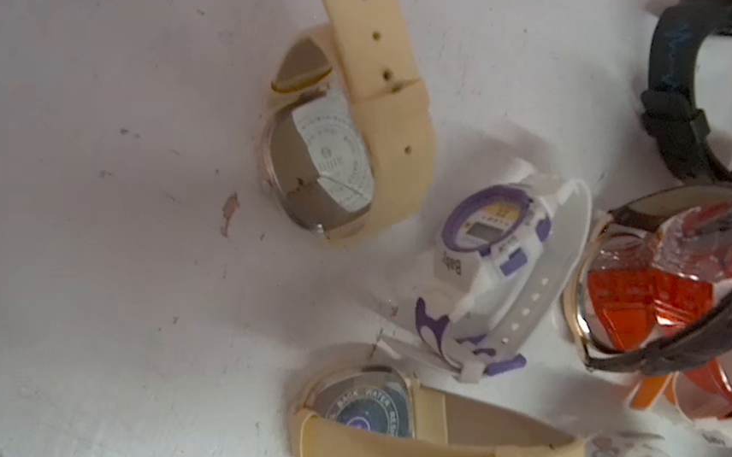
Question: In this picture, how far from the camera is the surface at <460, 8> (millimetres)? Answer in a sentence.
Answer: From where the picture was taken, the surface at <460, 8> is about 180 millimetres away.

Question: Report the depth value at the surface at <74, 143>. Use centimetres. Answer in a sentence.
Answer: The camera is separated from the surface at <74, 143> by 14.2 centimetres.

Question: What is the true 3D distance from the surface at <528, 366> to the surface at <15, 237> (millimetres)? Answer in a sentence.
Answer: The segment joining the surface at <528, 366> and the surface at <15, 237> has a length of 156 millimetres.

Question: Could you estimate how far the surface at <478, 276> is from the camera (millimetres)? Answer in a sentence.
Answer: The surface at <478, 276> lies at roughly 152 millimetres from the camera.

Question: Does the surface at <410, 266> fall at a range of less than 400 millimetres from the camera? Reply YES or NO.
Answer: YES.

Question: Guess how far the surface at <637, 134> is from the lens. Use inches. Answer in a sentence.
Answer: In camera coordinates, the surface at <637, 134> has a depth of 8.2 inches.

